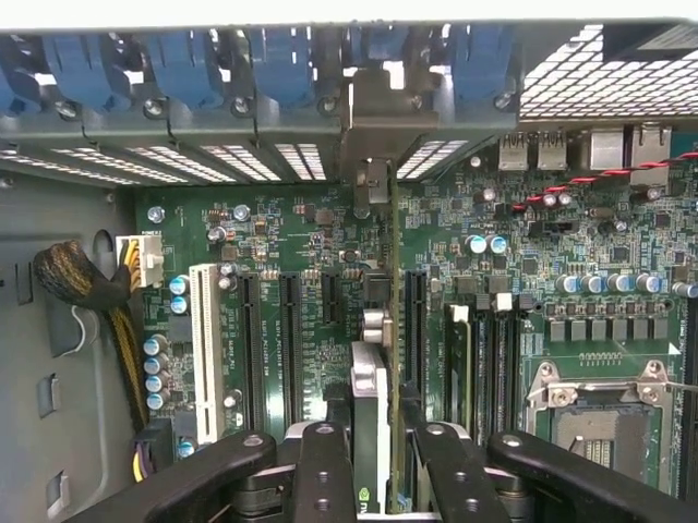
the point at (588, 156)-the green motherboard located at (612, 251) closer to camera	the point at (588, 156)
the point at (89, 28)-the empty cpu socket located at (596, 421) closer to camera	the point at (89, 28)
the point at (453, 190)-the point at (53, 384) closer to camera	the point at (53, 384)
